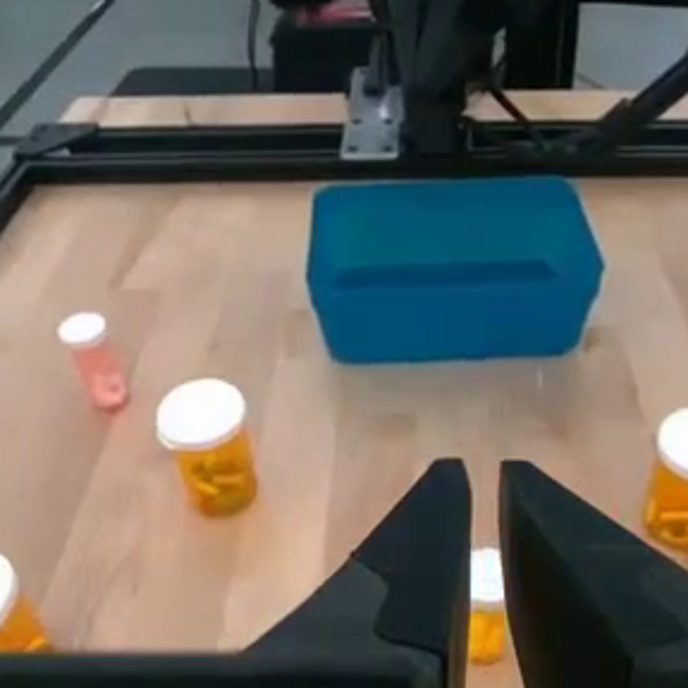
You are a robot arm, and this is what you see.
Q1. The blue bin seen at column 452, row 261 would fall on which page of a book spread, left or right, if the image is printed as-is?
A1. right

Q2. If the goal is to get the blue bin seen at column 452, row 261 nearer the photo's vertical midline, should I tap its left or right side?
A2. right

Q3. For someone facing the lens head-on, which arm, left or right, would have to reach across their body to touch the pink bottle seen at column 82, row 330?
A3. left

